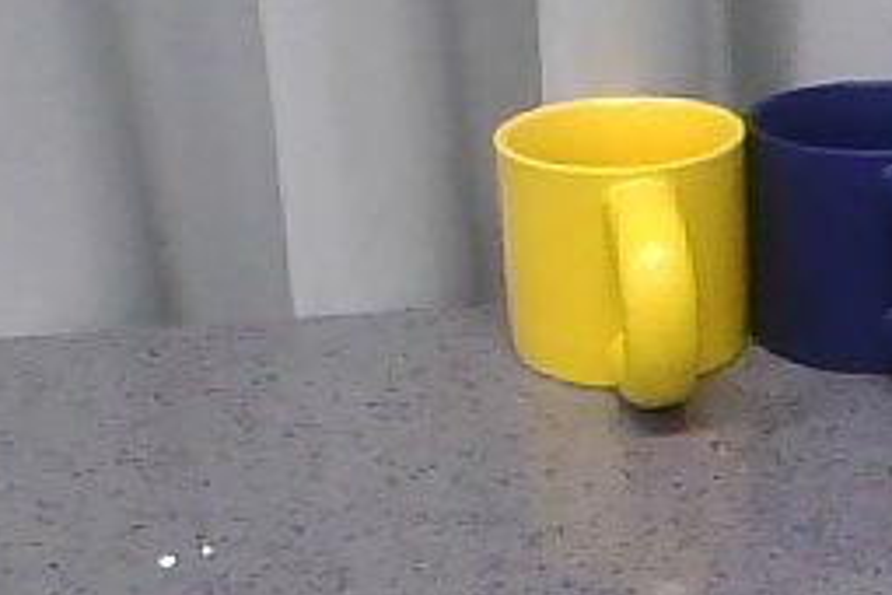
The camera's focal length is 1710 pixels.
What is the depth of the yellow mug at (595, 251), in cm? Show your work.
True span ≈ 8.6 cm
Opposite edges: (505, 254), (746, 247)
Span in the image = √((746 - 505)² + (254 - 247)²) = 241 px
Distance from the camera = focal length × true span / span in the image = 1710 × 8.6 / 241 = 61.0 cm
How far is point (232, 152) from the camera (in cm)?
68.1
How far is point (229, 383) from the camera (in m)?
0.628
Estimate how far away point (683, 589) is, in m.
0.483
